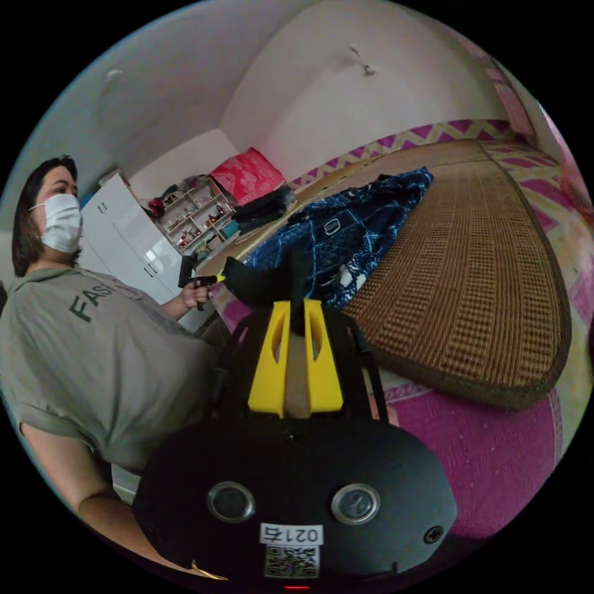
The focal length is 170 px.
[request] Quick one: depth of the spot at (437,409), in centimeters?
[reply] 12.1
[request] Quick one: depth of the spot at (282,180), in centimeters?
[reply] 302.1
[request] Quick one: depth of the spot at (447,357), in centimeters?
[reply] 14.2
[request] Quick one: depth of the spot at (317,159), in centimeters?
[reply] 218.4
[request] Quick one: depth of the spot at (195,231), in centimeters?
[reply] 301.2
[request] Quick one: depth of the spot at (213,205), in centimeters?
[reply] 302.3
